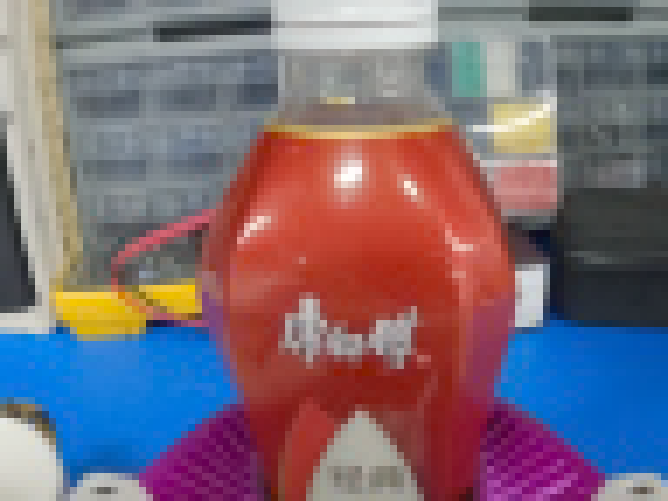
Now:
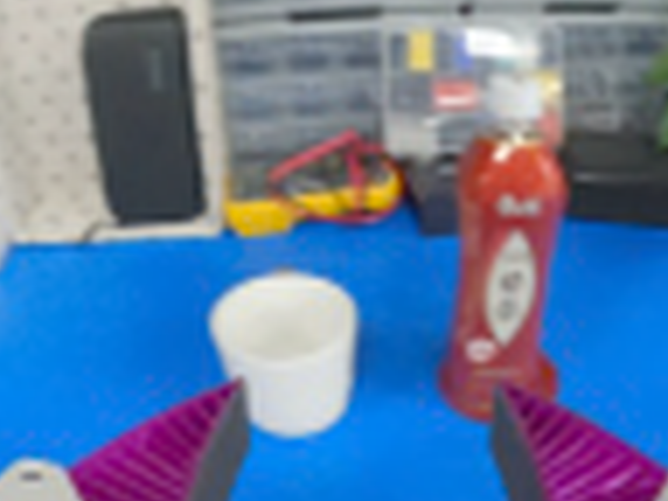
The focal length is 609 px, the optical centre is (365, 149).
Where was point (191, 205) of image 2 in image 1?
[18, 289]
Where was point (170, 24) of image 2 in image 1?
out of view
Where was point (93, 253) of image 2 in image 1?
out of view
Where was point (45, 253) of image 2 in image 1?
out of view
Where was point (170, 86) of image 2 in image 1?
out of view
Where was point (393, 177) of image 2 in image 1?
hidden
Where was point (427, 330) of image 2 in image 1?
out of view
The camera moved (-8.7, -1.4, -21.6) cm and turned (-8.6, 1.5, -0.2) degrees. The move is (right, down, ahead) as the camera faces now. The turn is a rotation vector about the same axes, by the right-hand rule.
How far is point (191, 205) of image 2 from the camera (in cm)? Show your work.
Same point in image 1: (18, 289)
Lens distortion: too large to triangulate
Estimated depth ≈ 60.3 cm
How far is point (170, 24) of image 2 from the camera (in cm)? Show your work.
Same point in image 1: out of view, so can't triangulate
Estimated depth ≈ 52.4 cm
